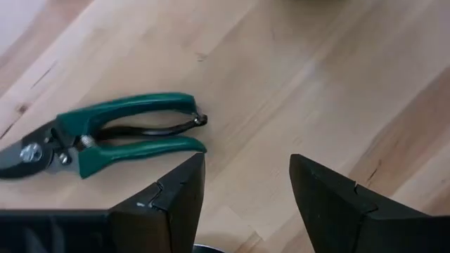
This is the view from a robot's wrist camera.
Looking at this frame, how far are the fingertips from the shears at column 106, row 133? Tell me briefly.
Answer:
Right now, the shears at column 106, row 133 is 11.7 cm from the gripper tips.
